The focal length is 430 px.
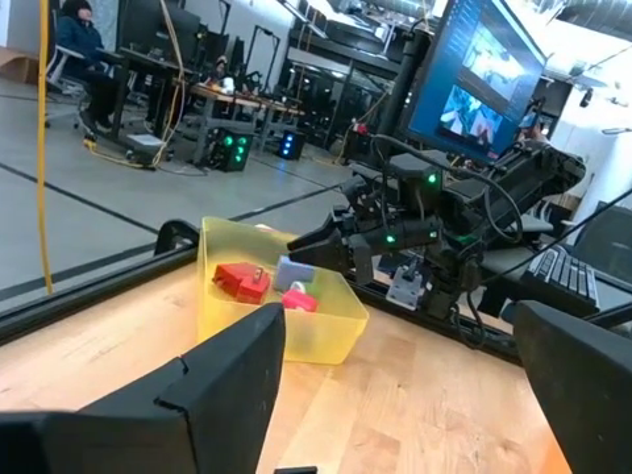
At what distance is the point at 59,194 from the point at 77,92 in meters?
1.943

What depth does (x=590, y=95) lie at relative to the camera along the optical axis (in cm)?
464.6

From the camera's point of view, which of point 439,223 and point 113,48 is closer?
point 439,223

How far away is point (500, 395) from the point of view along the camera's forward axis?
53.2 cm

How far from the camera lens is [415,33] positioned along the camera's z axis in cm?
105.0

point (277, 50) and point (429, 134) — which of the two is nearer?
point (429, 134)

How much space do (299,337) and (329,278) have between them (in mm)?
157

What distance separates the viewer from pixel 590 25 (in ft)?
13.330

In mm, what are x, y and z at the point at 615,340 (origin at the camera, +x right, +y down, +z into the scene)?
(57, 20, 75)

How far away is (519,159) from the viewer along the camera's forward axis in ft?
2.019

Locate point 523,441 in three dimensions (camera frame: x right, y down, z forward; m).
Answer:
(0.232, 0.229, 0.451)

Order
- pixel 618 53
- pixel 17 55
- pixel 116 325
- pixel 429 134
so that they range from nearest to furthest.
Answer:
pixel 116 325 → pixel 429 134 → pixel 618 53 → pixel 17 55

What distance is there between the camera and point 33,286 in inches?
75.14

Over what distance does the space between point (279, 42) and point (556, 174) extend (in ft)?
16.764

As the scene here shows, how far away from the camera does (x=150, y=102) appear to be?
4456 mm

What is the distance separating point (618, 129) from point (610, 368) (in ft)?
18.850

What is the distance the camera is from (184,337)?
0.466 metres
